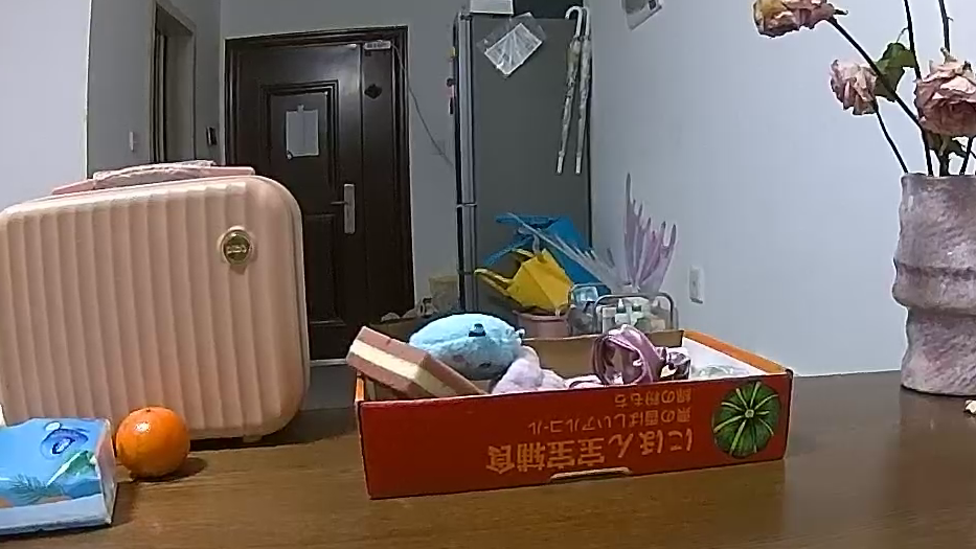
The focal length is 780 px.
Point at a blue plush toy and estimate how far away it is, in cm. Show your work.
Position in the image: (474, 343)
Endpoints: (436, 319), (511, 364)
Span in pixels = √((511 - 436)² + (364 - 319)²) = 87 px
True span ≈ 6.8 cm
Distance from the camera = focal length · true span / span in pixels = 780 · 6.8 / 87 = 61.0 cm
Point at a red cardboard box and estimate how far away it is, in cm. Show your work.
Position in the image: (422, 447)
Endpoints: (360, 434), (790, 391)
Span in pixels = √((790 - 360)² + (434 - 391)²) = 432 px
True span ≈ 32.7 cm
Distance from the camera = focal length · true span / span in pixels = 780 · 32.7 / 432 = 59.0 cm
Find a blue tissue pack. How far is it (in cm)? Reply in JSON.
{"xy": [39, 475], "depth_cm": 44.8}
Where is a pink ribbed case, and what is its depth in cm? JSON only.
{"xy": [137, 296], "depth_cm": 61.2}
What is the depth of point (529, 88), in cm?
318.4
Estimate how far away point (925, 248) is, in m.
0.775
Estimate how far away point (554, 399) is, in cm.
55.4
